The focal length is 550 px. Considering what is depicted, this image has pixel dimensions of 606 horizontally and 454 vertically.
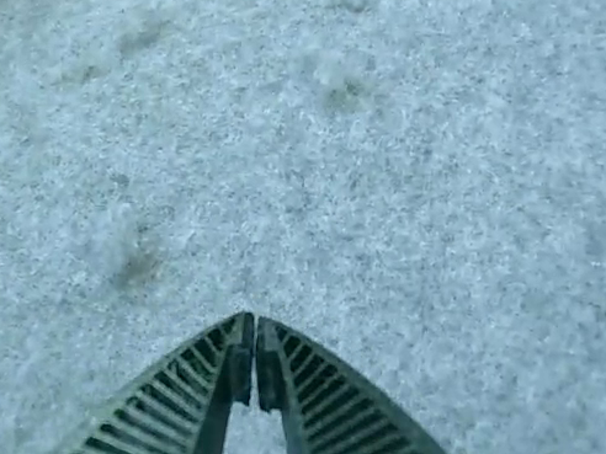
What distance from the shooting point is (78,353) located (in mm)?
163

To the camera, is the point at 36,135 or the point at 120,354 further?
the point at 36,135

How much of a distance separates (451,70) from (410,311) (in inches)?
3.76

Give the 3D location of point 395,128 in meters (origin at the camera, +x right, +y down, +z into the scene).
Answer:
(0.032, -0.034, 0.193)

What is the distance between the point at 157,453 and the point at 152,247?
100mm

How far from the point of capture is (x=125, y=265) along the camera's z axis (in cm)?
17.6

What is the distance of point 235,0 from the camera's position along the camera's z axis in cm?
23.4

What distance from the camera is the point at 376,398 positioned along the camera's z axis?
0.10 m

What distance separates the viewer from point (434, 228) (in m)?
0.17

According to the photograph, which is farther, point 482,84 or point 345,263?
point 482,84

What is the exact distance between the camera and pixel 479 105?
0.19 meters

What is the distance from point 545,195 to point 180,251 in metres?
0.12

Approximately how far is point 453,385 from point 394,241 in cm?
4.5

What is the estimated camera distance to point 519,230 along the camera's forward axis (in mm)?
169

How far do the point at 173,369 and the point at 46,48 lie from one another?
0.590ft

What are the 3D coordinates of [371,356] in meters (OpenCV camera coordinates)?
(0.019, 0.036, 0.155)

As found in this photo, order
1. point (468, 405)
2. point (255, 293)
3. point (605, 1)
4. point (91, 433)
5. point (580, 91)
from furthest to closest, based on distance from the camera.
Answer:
point (605, 1) → point (580, 91) → point (255, 293) → point (468, 405) → point (91, 433)

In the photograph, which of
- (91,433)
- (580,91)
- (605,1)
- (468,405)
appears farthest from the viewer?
(605,1)

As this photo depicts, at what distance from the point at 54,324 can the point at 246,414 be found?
6.6 cm

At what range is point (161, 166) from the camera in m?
0.19

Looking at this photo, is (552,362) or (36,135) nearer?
(552,362)

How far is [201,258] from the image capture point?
0.573 feet

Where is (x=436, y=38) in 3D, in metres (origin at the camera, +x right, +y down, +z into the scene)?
(0.051, -0.072, 0.212)
